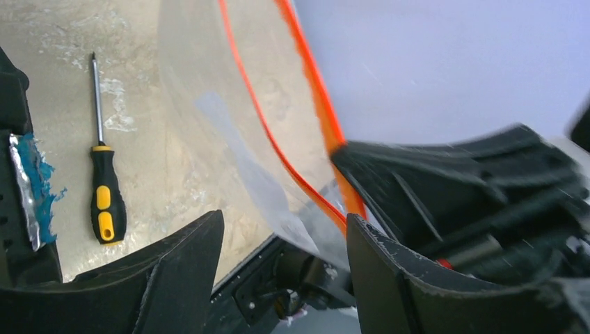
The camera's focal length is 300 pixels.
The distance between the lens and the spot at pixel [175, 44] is 381 millimetres.
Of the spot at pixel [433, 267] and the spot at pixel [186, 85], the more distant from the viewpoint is the spot at pixel [186, 85].
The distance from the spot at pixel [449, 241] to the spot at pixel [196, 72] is 364 millimetres.
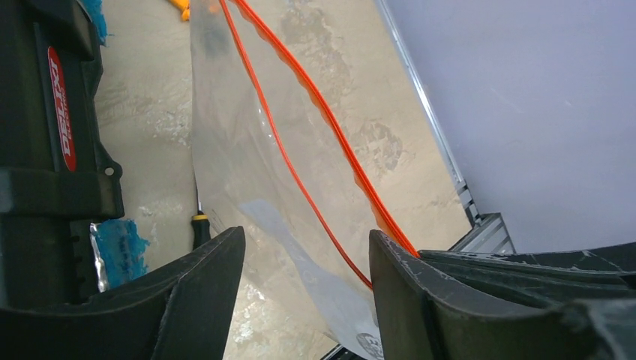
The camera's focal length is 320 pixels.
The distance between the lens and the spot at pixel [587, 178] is 449 millimetres.
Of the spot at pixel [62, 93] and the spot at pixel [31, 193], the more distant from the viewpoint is the spot at pixel [62, 93].
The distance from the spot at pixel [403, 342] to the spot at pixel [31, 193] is 173 millimetres.
